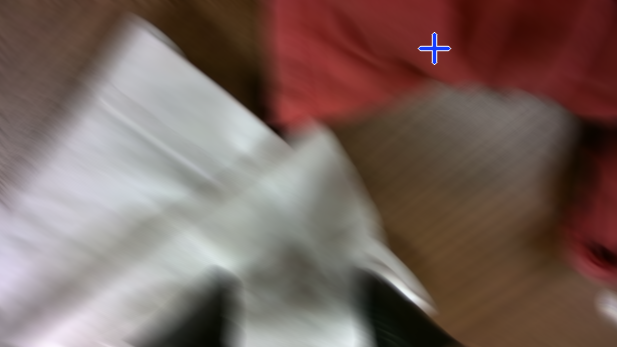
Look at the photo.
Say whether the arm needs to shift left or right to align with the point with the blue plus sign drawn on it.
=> right
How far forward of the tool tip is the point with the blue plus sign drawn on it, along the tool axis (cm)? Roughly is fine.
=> 1
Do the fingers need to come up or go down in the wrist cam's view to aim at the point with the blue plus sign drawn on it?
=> up
